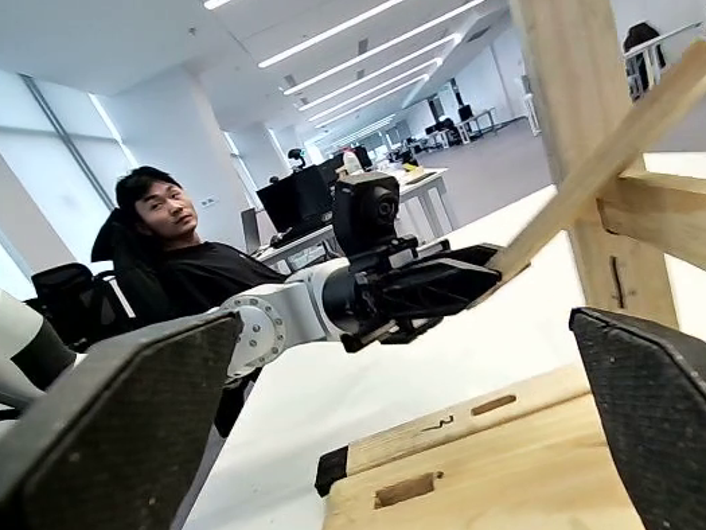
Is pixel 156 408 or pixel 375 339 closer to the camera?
pixel 156 408

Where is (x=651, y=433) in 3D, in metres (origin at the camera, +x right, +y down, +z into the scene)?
(0.050, 0.028, 0.062)

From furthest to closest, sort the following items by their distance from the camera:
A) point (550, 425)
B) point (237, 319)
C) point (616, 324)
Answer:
point (550, 425), point (237, 319), point (616, 324)

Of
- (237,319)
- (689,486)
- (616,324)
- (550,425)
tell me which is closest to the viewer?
(689,486)

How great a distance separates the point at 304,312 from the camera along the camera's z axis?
11.47 inches

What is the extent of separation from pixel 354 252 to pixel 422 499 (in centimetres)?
14.7

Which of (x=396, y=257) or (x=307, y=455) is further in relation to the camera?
(x=307, y=455)

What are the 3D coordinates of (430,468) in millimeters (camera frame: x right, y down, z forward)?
(46, 121, 230)

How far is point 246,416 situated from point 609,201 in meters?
0.468

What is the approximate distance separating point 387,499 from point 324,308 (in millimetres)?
124

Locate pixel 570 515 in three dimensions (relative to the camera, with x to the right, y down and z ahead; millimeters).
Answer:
(95, 109, 162)

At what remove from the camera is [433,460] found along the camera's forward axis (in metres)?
0.235

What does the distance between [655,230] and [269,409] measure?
447 mm

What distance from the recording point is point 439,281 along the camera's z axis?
0.196 m

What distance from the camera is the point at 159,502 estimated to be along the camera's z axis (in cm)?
6.9

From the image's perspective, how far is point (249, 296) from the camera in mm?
304

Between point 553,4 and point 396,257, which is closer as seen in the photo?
point 553,4

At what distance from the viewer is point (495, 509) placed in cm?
18.5

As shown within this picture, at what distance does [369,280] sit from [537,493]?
139 mm

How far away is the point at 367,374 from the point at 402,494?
0.715 ft

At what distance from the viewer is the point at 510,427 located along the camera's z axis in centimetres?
22.9

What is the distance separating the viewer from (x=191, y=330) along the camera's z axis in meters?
0.082

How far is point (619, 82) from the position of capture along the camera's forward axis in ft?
0.548
